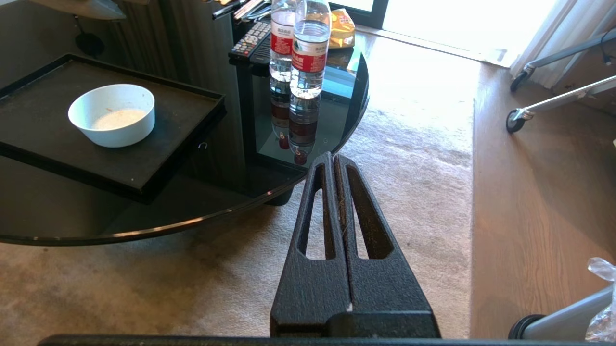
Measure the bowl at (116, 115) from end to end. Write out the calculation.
Real size ≈ 12.5 cm
Endpoints: (68, 115), (154, 115)
Apparent size = 154 − 68 = 86 px
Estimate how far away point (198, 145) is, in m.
0.508
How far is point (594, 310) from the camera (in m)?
0.581
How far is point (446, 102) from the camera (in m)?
1.436
